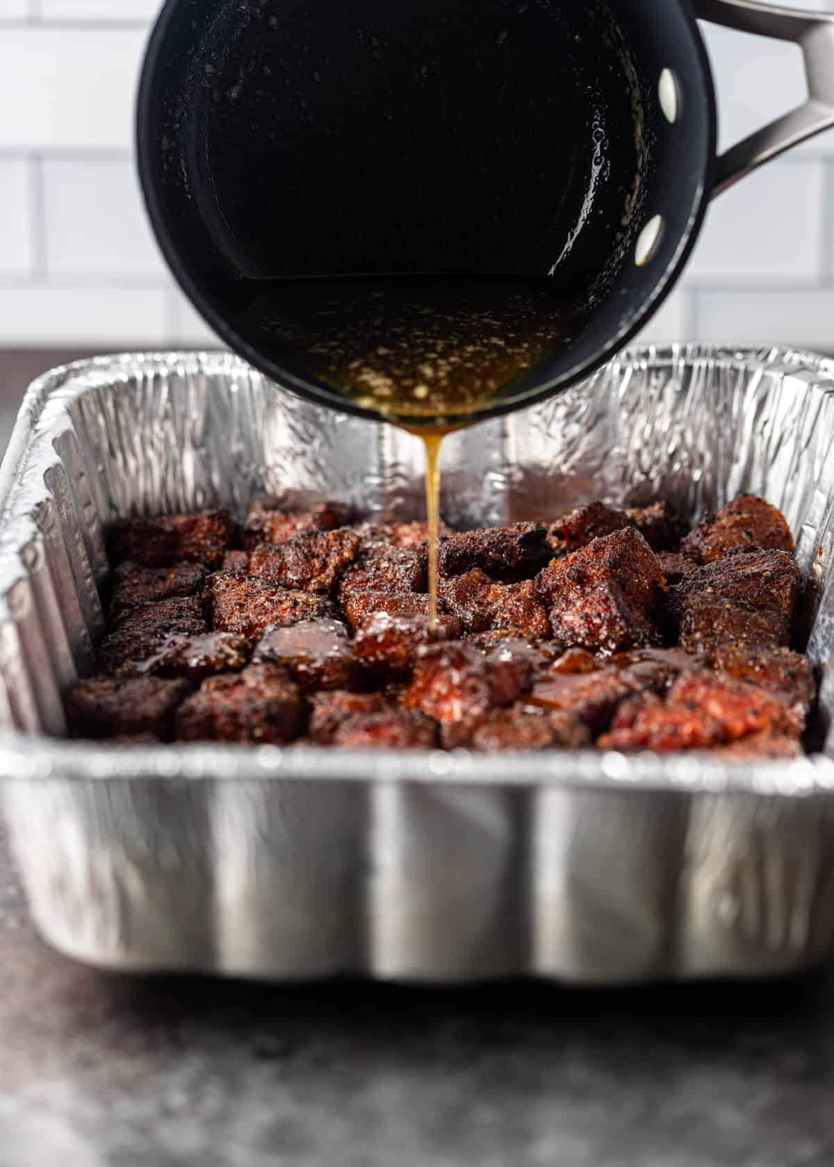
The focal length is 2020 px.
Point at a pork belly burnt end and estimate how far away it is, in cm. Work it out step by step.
Pixel: (244, 708)
Opposite edges: (176, 718), (303, 701)
Span in pixels = √((303 − 176)² + (718 − 701)²) = 128 px
Physical span ≈ 4.0 cm
Distance = focal length × physical span ÷ span in pixels = 2020 × 4.0 ÷ 128 = 63.1 cm
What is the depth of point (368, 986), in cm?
54.8
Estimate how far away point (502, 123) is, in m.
0.675
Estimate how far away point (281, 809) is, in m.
0.515
